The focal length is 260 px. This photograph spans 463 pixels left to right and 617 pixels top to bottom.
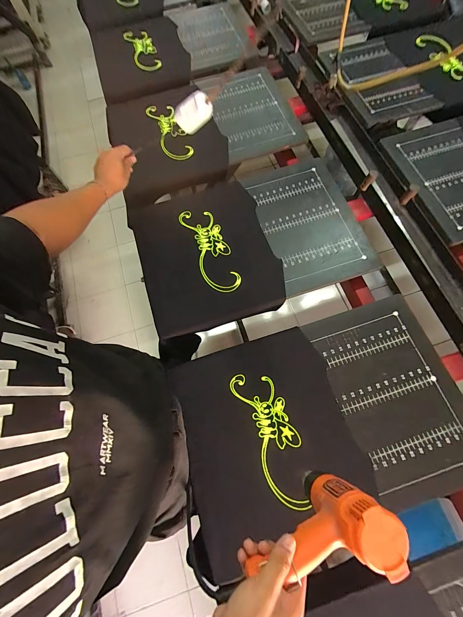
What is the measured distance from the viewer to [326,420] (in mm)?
549

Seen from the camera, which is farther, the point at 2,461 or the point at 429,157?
the point at 429,157

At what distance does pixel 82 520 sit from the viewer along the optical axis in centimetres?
23.6

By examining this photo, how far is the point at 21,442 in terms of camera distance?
0.207 m

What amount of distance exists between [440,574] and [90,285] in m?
2.062

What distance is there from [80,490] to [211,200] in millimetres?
748

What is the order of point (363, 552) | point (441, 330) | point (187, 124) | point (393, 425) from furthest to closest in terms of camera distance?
point (441, 330) → point (393, 425) → point (187, 124) → point (363, 552)

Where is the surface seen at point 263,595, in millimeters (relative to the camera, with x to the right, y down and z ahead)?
(32, 292, 264)

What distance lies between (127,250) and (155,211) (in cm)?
124.9

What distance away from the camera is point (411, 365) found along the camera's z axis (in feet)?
1.924

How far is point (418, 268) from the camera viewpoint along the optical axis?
0.687m

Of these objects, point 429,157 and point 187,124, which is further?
point 429,157

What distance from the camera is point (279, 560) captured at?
285 millimetres

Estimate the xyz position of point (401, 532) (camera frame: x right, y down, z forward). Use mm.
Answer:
(191, 251, 291)

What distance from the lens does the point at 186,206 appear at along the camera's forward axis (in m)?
0.792

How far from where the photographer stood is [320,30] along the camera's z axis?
1.083m

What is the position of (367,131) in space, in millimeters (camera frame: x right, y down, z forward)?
(463, -602, 883)

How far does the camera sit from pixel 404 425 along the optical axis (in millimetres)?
554

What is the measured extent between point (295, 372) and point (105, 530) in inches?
16.86

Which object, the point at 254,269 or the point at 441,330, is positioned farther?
the point at 441,330

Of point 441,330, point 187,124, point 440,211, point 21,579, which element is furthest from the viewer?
point 441,330

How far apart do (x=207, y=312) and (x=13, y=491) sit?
0.489 meters

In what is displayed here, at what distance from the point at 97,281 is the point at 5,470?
188.0 centimetres
